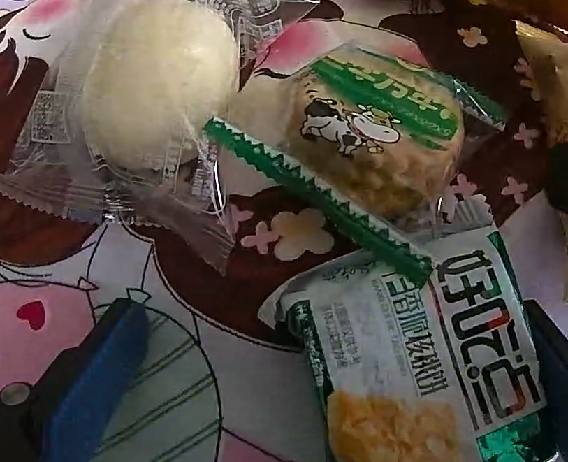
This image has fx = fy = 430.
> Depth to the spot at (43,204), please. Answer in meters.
0.123
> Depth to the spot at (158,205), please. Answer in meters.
0.124
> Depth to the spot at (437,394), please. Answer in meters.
0.083
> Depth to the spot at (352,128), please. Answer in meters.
0.104
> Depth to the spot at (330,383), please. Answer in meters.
0.087
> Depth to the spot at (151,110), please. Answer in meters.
0.106
